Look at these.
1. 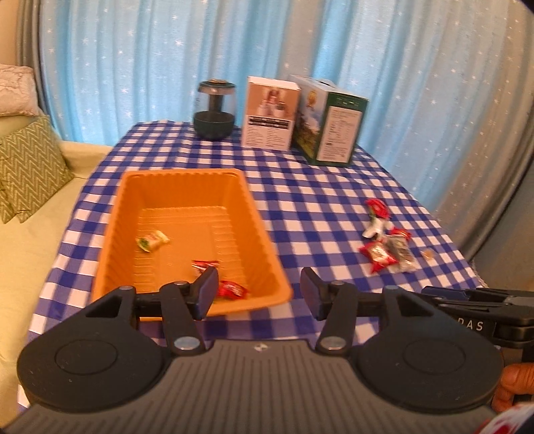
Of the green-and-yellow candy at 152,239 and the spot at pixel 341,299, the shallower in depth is the spot at pixel 341,299.
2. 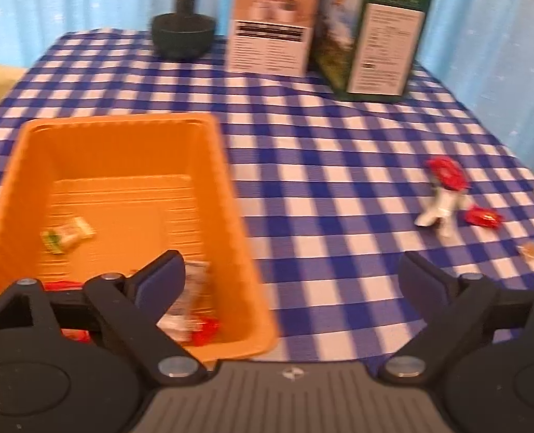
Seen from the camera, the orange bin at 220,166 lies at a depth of 0.355 m.
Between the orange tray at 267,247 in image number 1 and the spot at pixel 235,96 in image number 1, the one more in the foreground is the orange tray at 267,247 in image number 1.
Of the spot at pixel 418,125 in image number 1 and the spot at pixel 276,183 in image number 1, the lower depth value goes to the spot at pixel 276,183 in image number 1.
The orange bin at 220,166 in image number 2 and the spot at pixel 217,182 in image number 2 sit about 0.019 m from each other.
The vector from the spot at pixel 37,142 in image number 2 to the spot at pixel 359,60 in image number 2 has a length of 0.459 m.
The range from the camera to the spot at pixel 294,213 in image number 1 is 0.477 m.
